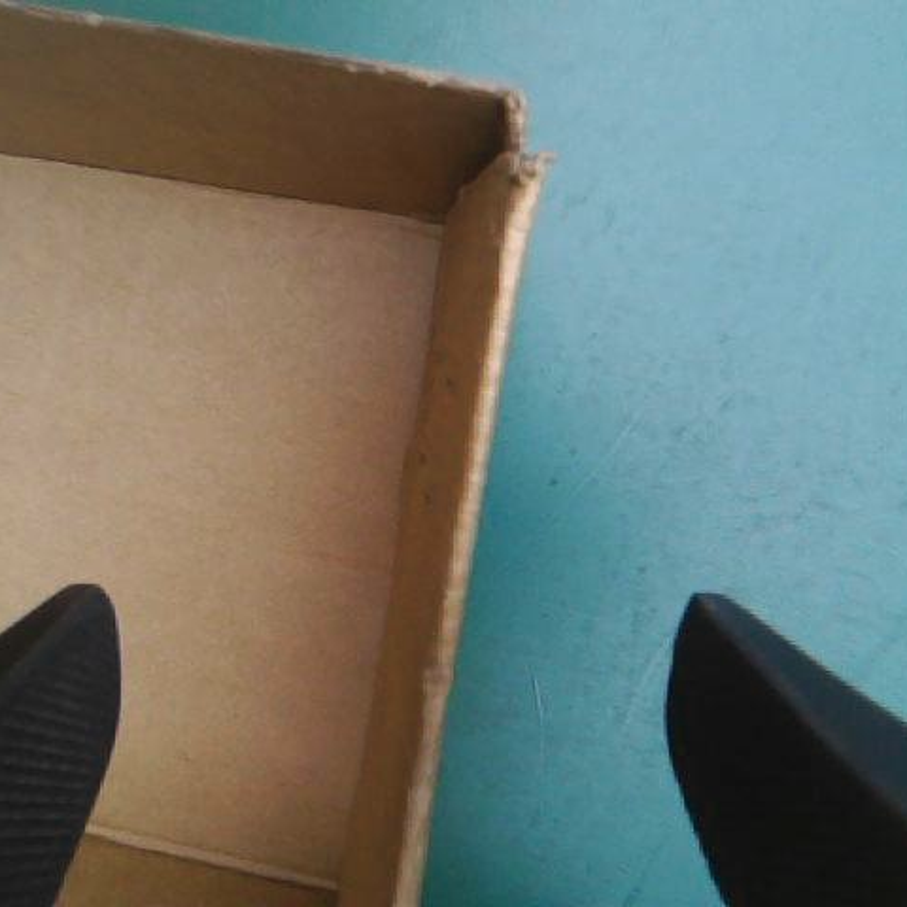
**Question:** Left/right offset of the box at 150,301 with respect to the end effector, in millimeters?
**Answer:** 66 mm to the left

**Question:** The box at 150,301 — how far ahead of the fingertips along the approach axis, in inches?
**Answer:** 5.7 in

